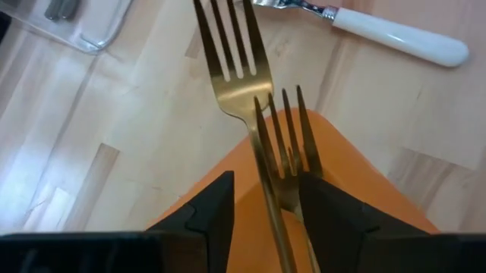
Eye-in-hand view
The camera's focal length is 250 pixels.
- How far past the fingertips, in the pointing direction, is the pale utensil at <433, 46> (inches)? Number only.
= 2.7
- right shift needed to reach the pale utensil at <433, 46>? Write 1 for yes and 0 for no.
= 1
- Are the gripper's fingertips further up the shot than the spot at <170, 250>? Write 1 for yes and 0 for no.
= 1
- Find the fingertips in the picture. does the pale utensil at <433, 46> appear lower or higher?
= higher
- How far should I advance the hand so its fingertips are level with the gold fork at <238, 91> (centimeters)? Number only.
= 1.2
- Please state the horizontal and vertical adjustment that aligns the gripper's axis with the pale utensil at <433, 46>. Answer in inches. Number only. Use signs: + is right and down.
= (4.3, -2.3)
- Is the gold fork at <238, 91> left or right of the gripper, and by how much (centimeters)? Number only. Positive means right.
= -1.3
